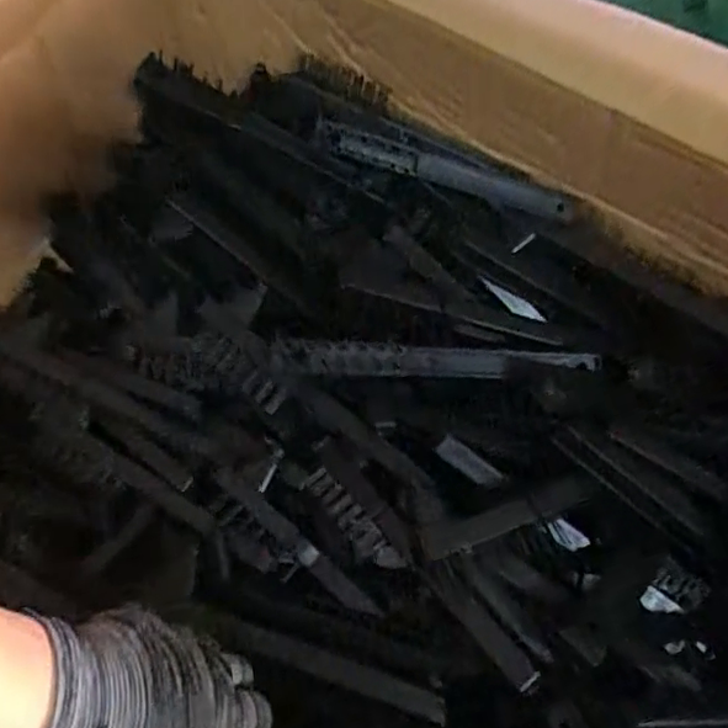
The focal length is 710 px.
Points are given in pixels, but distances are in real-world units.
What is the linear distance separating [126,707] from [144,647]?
0.027 metres

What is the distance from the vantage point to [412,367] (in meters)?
0.392

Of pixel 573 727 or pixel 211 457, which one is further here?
pixel 211 457

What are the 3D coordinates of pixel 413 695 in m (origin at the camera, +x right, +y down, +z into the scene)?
(0.026, 0.176, 0.380)

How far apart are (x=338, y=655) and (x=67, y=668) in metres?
0.167

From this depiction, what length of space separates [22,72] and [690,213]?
40.4cm

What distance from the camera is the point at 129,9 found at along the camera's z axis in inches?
17.88

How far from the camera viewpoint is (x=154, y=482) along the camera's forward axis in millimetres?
453

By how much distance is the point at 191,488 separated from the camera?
44.5 centimetres

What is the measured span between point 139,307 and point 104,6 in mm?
187

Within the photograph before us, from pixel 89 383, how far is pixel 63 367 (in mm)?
21

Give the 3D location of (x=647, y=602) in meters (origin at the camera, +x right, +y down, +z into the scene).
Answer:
(0.147, 0.124, 0.369)

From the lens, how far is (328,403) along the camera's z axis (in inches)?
16.12

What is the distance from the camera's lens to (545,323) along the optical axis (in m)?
0.397

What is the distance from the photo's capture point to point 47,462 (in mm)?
461

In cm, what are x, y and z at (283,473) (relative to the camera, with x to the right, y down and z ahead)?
(-4.8, 6.6, 43.1)

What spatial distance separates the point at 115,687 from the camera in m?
0.281

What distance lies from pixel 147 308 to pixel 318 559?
0.638 feet

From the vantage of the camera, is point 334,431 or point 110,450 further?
point 110,450

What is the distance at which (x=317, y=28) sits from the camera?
1.442ft

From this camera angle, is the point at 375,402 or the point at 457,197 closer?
the point at 375,402
